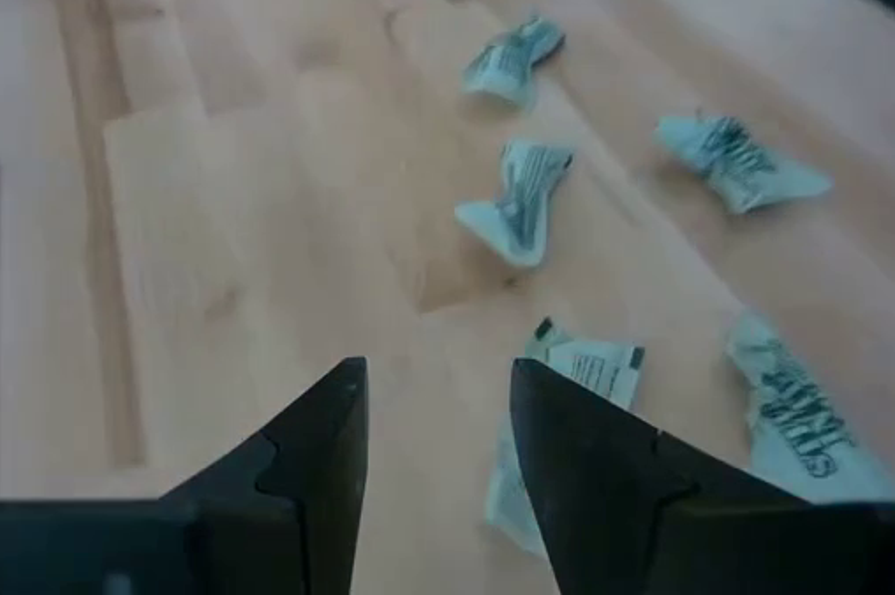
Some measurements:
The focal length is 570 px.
> Which side would I find the green packet near (758, 178) on relative to my fingers, left or right?
(A) right (B) left
A
> How far ahead of the fingertips is the green packet near (758, 178), measured along the gripper's pointing direction?
(A) 12.6 centimeters (B) 8.7 centimeters
B
> wrist cam: the green packet near (758, 178) above or below the jaws' center line, how far
(A) up by 2.5 centimeters (B) down by 2.5 centimeters
A
